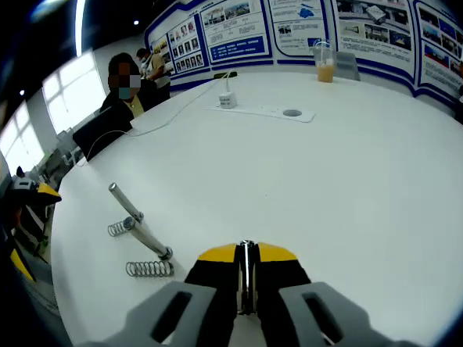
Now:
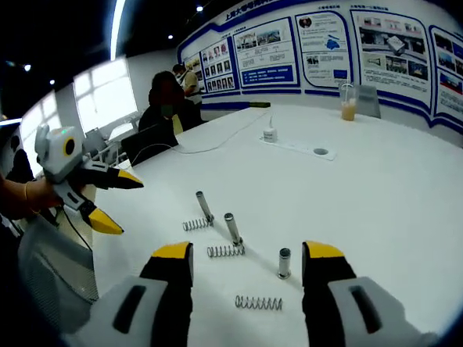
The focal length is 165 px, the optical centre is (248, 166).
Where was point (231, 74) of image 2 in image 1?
[199, 51]
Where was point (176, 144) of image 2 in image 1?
[130, 128]
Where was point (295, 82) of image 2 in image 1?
[266, 53]
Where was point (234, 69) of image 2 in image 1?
[202, 45]
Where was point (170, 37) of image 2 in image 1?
[136, 22]
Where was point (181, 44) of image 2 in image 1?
[147, 28]
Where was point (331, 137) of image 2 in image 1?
[305, 98]
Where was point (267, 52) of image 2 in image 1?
[236, 25]
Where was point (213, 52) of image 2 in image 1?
[181, 32]
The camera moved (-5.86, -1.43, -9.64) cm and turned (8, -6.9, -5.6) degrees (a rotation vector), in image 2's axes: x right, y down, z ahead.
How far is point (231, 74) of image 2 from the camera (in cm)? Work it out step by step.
Match in image 1: (199, 51)
Lens distortion: too large to triangulate
Depth by eye ≈ 278.3 cm
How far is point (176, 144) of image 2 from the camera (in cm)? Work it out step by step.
Match in image 1: (130, 128)
Lens distortion: too large to triangulate
Depth by eye ≈ 65.6 cm
